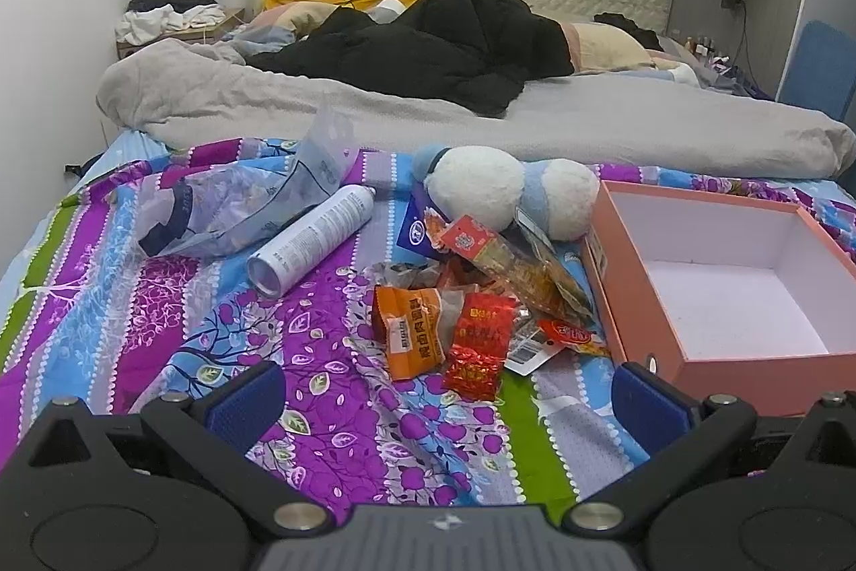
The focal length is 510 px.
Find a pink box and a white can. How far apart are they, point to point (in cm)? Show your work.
Pink box: pixel (740, 295), depth ≈ 62.3 cm
White can: pixel (291, 253), depth ≈ 55.5 cm
Difference in the image plane ≈ 59.2 cm
Depth difference = 62.3 - 55.5 = 6.8 cm
Straight-line distance = √(difference in the image plane² + depth difference²) = √(59.2² + 6.8²) = 59.6 cm
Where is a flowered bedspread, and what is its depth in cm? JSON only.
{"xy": [108, 326], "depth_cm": 46.8}
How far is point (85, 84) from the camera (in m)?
1.287
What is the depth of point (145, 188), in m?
0.624
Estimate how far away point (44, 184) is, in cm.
110.8
